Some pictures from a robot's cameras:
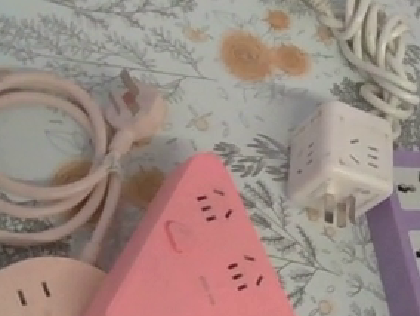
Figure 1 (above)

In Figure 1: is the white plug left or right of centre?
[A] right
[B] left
A
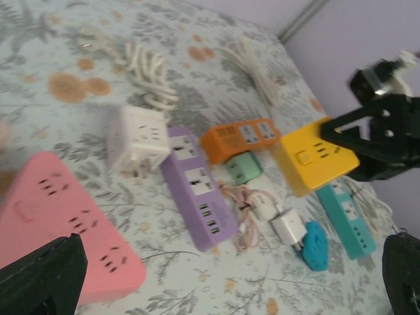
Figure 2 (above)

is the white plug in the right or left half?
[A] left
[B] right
A
